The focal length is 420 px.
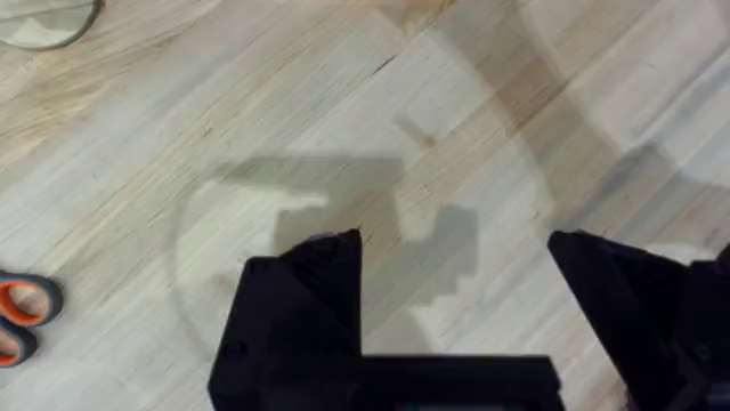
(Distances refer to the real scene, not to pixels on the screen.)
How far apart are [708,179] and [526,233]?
21.4cm

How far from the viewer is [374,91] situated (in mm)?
396

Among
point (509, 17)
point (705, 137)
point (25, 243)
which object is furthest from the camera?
point (705, 137)

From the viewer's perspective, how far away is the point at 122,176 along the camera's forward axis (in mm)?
366

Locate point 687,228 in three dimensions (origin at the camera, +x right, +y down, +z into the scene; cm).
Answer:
(34.3, 2.0, 43.7)

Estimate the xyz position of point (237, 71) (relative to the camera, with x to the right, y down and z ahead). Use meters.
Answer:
(-0.113, -0.126, 0.380)

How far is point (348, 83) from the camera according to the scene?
39.2 cm

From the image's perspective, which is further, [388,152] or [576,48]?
[576,48]

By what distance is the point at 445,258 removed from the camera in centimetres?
40.2

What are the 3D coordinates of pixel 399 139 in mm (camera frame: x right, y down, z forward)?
(37, -67, 398)

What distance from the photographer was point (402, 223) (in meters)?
0.397

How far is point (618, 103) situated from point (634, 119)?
0.024m

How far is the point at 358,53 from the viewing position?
1.294 ft

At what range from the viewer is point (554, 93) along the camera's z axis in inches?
16.52

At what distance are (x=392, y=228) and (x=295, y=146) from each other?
0.391 ft

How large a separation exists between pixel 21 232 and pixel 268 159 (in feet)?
0.713

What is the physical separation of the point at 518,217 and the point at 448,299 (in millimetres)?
106

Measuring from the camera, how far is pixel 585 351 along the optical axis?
1.379ft

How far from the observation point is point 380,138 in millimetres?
396

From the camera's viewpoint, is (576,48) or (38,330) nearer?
(38,330)

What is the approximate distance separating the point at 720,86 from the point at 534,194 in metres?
0.245

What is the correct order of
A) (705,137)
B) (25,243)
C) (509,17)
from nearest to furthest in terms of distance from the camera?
(25,243)
(509,17)
(705,137)

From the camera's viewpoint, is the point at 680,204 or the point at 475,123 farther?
the point at 680,204
